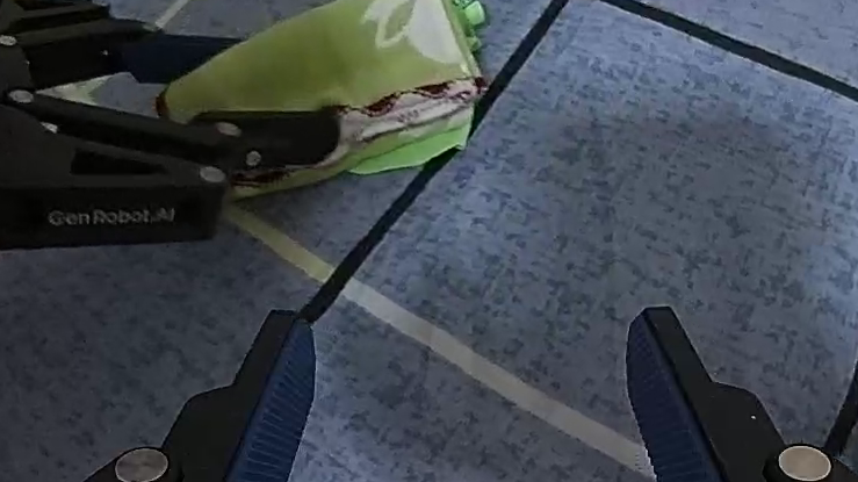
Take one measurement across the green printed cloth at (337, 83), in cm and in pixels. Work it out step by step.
True size ≈ 6.4 cm
Endpoints: (296, 17), (392, 169)
Apparent size = √((392 - 296)² + (169 - 17)²) = 180 px
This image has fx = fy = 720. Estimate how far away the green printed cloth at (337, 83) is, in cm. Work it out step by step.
Depth = focal length · true size / apparent size = 720 · 6.4 / 180 = 25.6 cm
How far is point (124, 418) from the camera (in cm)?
20.1
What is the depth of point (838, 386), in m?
0.187
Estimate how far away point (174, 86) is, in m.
0.241
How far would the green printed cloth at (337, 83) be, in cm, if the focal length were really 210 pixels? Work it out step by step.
Depth = focal length · true size / apparent size = 210 · 6.4 / 180 = 7.5 cm
